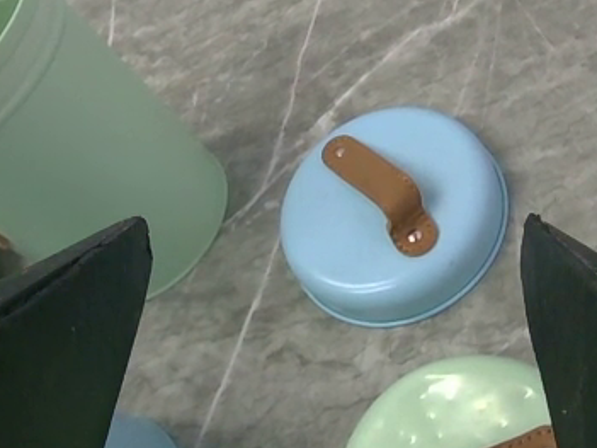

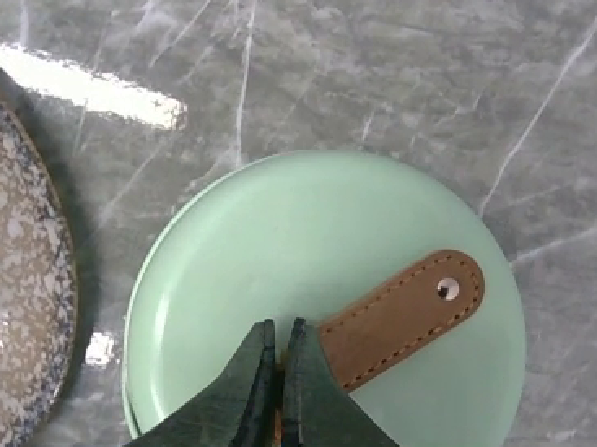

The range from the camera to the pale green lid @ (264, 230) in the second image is 15.5 centimetres.
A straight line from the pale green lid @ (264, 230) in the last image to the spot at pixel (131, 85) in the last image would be 19.2 centimetres long.
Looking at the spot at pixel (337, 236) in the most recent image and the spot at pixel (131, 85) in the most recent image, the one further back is the spot at pixel (131, 85) in the most recent image.
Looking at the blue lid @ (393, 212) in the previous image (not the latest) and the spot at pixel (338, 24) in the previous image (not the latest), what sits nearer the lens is the blue lid @ (393, 212) in the previous image (not the latest).
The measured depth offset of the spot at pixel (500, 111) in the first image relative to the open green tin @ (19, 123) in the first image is 5.2 centimetres.
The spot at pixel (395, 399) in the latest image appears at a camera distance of 16.3 centimetres.
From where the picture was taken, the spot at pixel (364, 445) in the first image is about 26.0 centimetres away.
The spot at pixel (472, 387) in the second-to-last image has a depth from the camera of 24.9 centimetres.
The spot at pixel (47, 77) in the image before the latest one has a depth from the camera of 27.6 centimetres.
